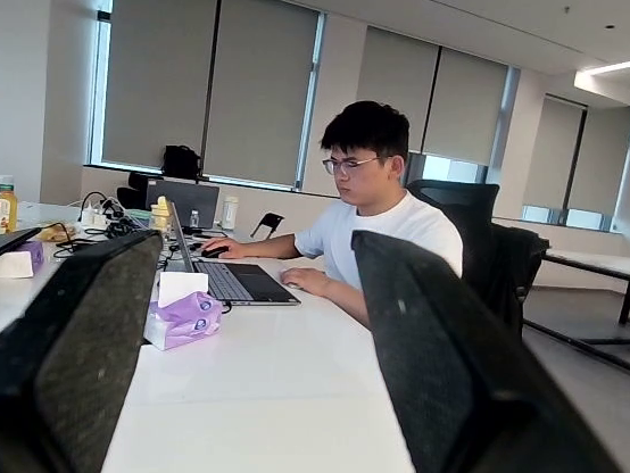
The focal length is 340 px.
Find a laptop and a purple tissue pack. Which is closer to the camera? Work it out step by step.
Laptop: at (237, 284), depth ≈ 89.3 cm
Purple tissue pack: at (191, 318), depth ≈ 57.1 cm
Comparison: 57.1 < 89.3
Closer: purple tissue pack
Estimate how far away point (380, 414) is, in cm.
45.8
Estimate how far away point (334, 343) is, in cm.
65.1
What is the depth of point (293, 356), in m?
0.581
